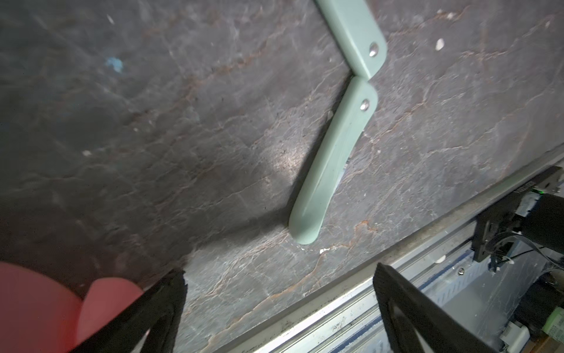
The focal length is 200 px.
Please identify which of point (489,224) and point (352,235) is nearest the camera. Answer: The closer one is point (352,235).
Depth ordering question: point (148,186) in front of point (470,271) relative to the camera? Answer: Yep
Point (352,235) is how far from point (56,63)? Give it in centimetres. No need to be exact. Answer: approx 18 centimeters
